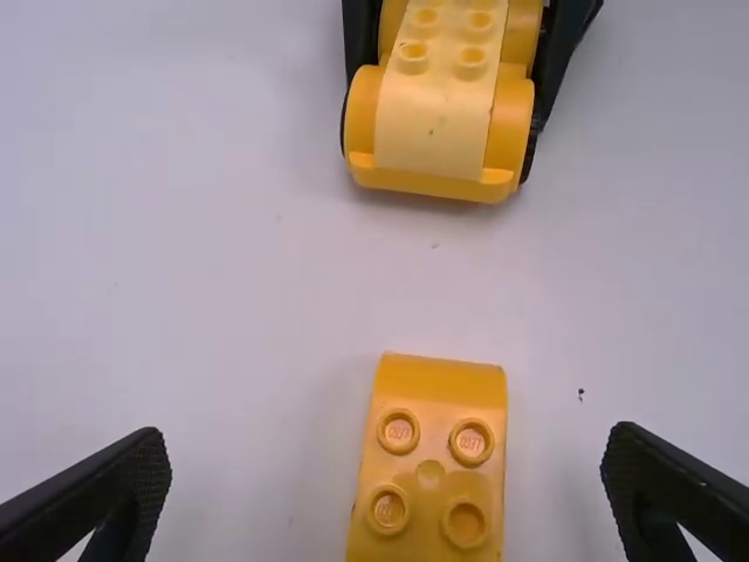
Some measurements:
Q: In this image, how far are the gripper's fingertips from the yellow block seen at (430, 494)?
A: 13 millimeters
